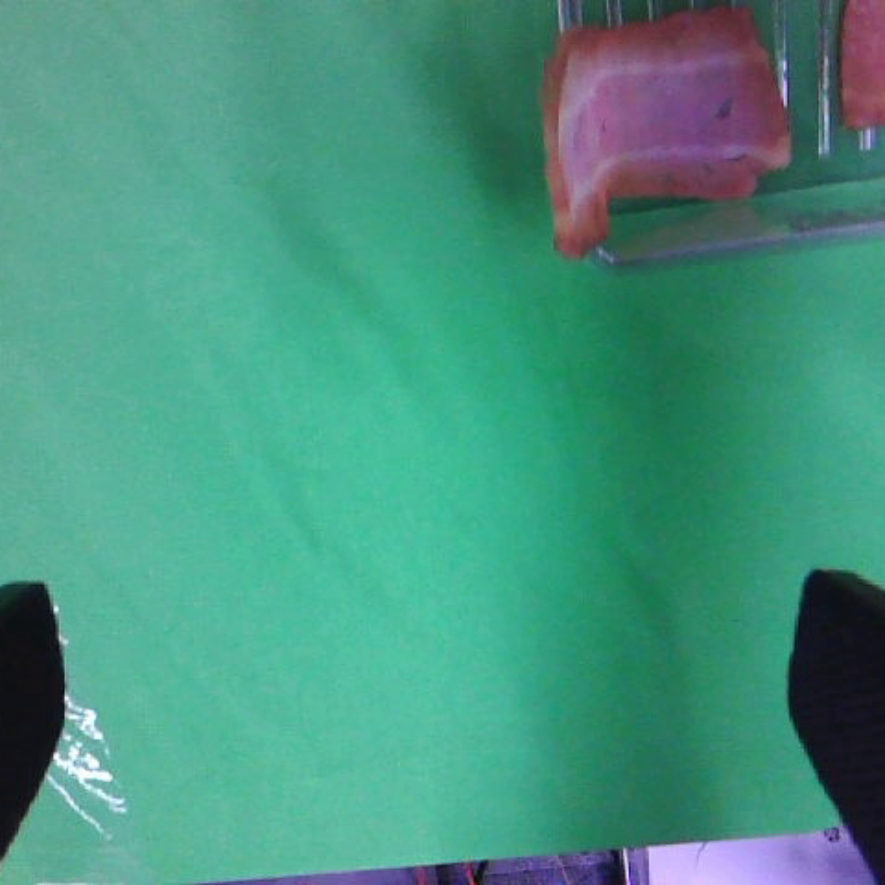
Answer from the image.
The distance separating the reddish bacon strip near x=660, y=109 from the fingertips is 18cm.
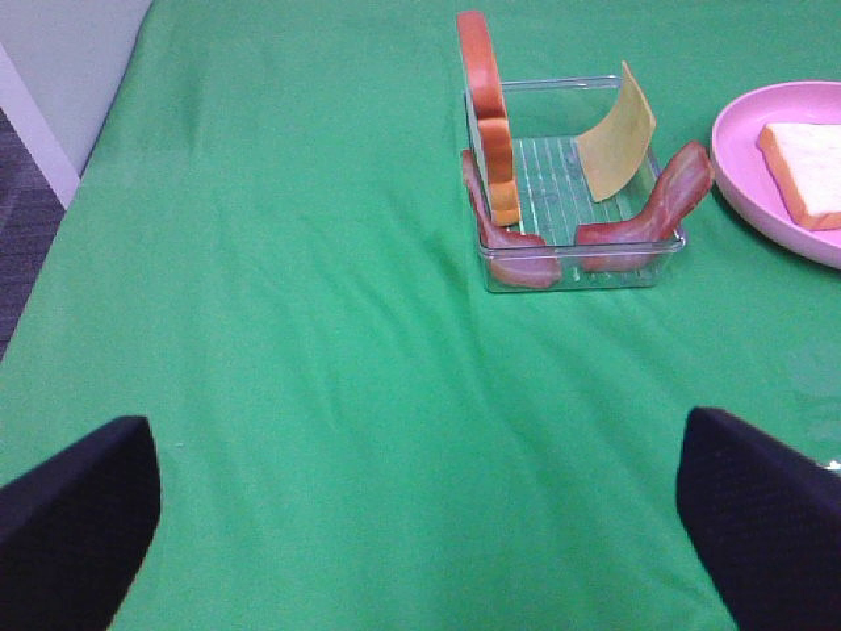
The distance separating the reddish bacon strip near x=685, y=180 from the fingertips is 36cm.
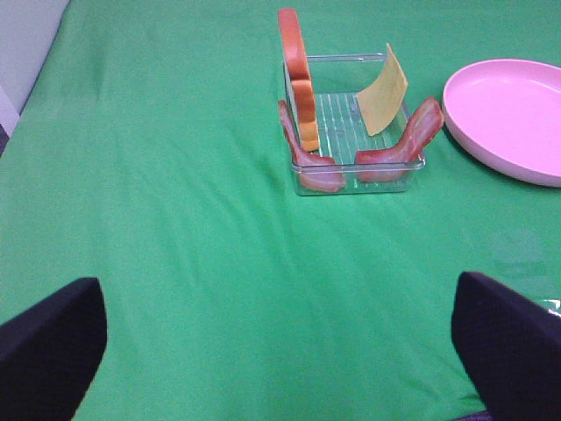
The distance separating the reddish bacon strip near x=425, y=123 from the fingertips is 36cm.
